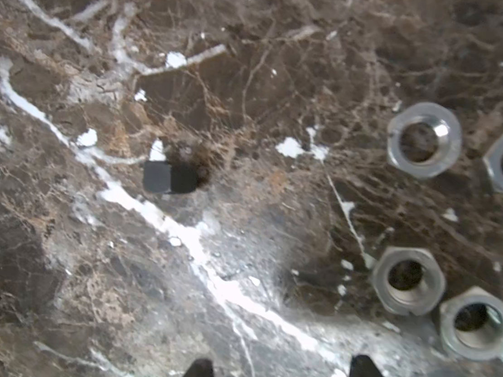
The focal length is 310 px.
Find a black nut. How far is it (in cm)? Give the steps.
Pixel: (169, 178)
Endpoints: (143, 176), (197, 179)
Size in the image = sqrt((197 - 143)^2 + (179 - 176)^2) = 54 px
True size: about 2.1 cm
Distance from the camera = focal length * true size / size in the image = 310 * 2.1 / 54 = 12.1 cm
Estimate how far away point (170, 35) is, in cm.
13.6
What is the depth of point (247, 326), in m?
0.142
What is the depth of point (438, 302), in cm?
11.7
